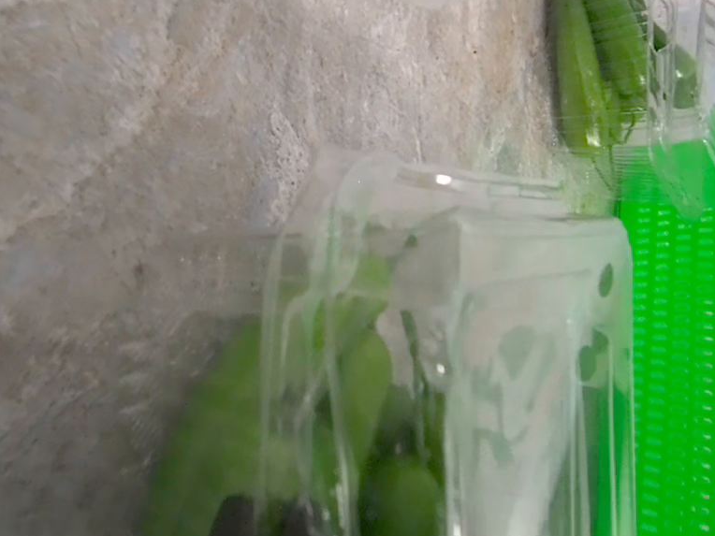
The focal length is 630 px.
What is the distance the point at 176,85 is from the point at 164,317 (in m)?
0.049

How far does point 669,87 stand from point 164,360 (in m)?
0.310

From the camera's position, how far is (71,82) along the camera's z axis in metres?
0.113

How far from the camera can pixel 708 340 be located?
1.332 ft

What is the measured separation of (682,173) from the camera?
14.69 inches

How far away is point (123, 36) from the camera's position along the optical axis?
122mm

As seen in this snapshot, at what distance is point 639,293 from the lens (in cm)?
44.6

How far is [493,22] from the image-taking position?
288 millimetres

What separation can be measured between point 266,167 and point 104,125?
0.051 metres

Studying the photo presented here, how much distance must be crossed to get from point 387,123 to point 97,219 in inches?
4.61

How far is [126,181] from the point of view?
0.411 feet

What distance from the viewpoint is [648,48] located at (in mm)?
331

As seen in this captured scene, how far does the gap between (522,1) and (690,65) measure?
9.5 centimetres

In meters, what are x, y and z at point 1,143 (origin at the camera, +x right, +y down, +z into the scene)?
(-0.064, -0.020, 0.103)

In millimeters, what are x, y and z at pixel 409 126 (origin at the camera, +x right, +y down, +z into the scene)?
(17, -48, 225)

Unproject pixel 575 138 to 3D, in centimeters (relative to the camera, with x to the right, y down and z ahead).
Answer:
(11.9, -7.0, 36.4)

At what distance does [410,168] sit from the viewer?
8.81 inches
